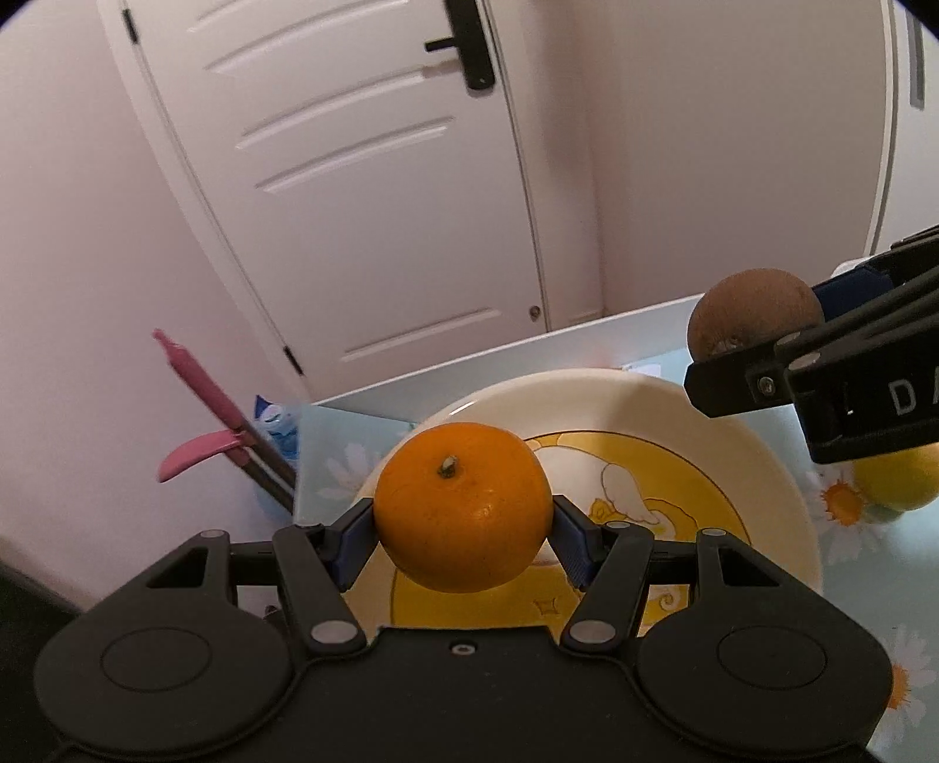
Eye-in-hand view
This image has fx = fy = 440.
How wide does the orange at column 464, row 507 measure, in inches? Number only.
2.2
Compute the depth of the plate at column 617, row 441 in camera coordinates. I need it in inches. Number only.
8.5
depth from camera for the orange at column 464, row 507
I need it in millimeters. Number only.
122
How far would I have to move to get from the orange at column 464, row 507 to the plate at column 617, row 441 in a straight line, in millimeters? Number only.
124
